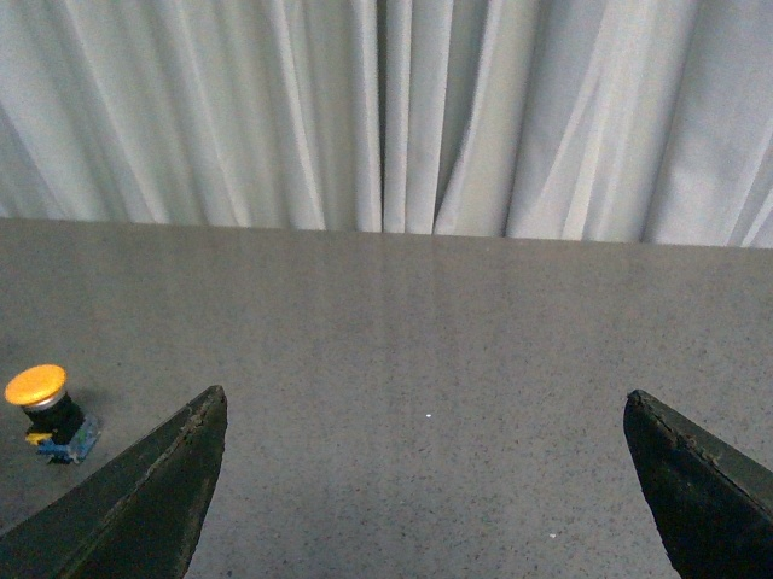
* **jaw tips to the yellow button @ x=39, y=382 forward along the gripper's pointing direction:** 8 in
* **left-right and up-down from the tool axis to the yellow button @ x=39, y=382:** 10 in left; 6 in down
